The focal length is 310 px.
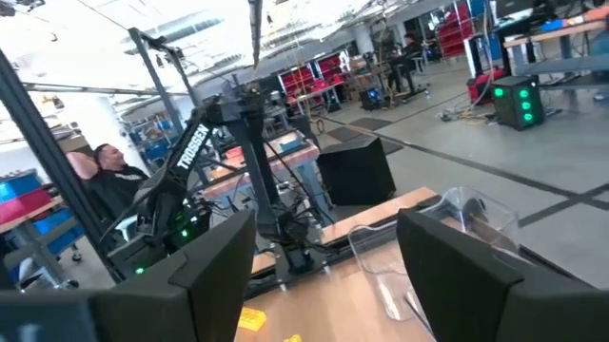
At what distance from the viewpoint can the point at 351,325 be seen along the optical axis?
509 millimetres

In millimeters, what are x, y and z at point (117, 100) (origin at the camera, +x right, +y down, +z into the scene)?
(-2643, -984, 4320)

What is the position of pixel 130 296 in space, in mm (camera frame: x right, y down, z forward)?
(-23, 17, 40)

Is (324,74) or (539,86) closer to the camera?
(539,86)

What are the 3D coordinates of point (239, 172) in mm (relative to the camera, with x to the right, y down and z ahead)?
(-398, 20, 1914)

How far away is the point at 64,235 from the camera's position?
10.960 ft

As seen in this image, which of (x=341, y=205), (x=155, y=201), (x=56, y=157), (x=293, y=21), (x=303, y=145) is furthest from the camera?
(x=293, y=21)

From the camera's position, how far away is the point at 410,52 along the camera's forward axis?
5.162m

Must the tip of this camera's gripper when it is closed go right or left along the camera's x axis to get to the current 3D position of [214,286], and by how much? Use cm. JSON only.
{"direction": "left", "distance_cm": 3.0}

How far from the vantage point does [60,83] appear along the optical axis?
385.8cm

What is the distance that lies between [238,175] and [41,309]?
1924 mm

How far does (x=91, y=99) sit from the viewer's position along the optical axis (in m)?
4.122

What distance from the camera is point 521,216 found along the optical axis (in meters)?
1.833

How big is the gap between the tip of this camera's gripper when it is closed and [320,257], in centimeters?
61.4

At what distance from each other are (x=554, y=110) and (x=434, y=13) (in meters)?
2.793

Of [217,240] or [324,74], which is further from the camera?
[324,74]

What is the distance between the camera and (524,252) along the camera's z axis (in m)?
0.499

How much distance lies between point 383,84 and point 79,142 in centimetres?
485.1

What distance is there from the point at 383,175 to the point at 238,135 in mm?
2094

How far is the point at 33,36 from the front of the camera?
364.3cm

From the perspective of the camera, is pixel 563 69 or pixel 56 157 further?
pixel 563 69

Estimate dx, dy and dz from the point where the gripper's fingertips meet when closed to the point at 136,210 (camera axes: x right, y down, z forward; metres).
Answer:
(-0.288, 0.051, 0.398)

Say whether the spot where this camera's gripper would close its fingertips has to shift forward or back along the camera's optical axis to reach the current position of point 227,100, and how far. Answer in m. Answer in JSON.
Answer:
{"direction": "forward", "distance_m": 0.481}

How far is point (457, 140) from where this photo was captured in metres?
3.373

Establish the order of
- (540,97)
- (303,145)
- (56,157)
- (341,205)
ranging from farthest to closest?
(540,97), (341,205), (303,145), (56,157)

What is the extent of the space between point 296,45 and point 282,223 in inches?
185.33

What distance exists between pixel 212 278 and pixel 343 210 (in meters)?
2.608
